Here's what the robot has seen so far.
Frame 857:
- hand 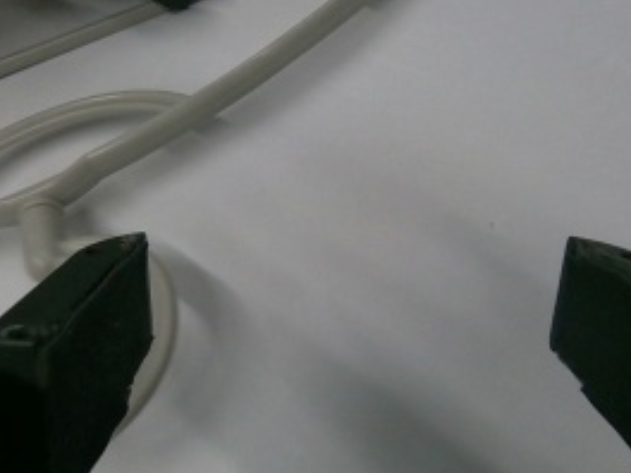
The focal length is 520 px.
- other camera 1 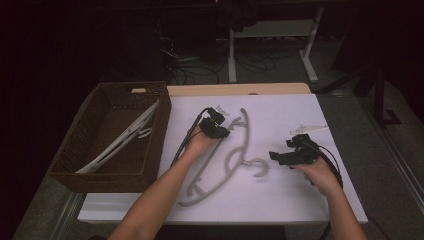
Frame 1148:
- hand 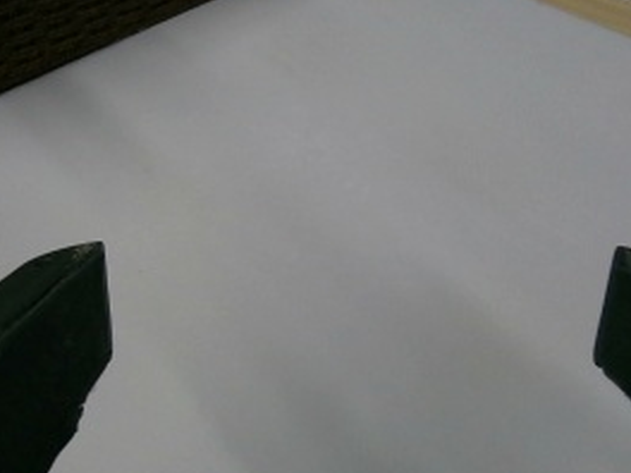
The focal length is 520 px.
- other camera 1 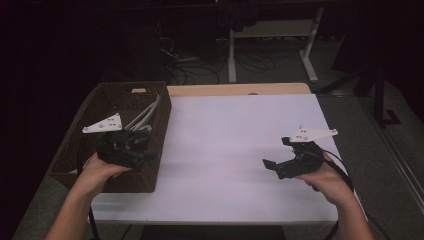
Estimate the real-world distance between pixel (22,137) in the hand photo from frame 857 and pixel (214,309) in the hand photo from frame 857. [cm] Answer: Around 11.6 cm.
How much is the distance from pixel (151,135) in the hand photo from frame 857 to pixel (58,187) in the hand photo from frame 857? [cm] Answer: 3.9 cm or so.
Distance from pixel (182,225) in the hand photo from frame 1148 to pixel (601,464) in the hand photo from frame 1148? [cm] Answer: It's about 21.9 cm.
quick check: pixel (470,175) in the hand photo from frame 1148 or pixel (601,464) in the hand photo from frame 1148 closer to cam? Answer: The nearer one is pixel (601,464) in the hand photo from frame 1148.
